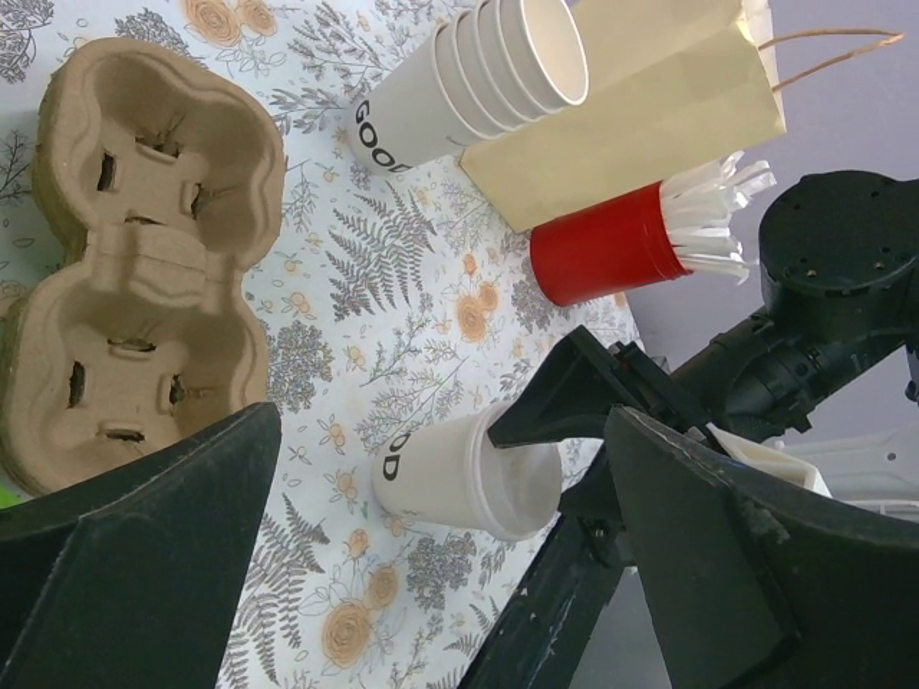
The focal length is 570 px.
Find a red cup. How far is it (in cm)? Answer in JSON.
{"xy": [610, 247], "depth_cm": 58.7}
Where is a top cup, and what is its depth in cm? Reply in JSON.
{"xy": [556, 36], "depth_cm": 40.2}
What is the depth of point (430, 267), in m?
0.510
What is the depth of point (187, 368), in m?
0.293
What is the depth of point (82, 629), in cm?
7.1
